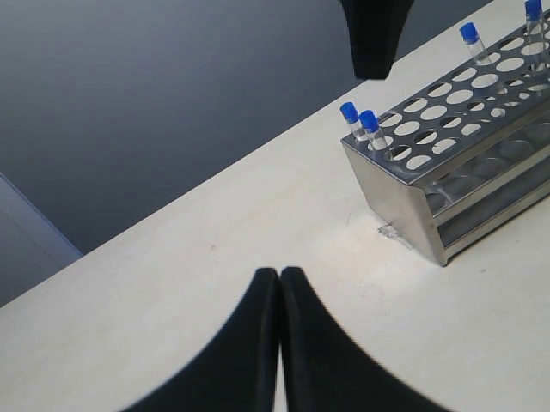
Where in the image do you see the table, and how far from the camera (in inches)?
(x=172, y=284), 20 inches

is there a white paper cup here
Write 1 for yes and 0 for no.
0

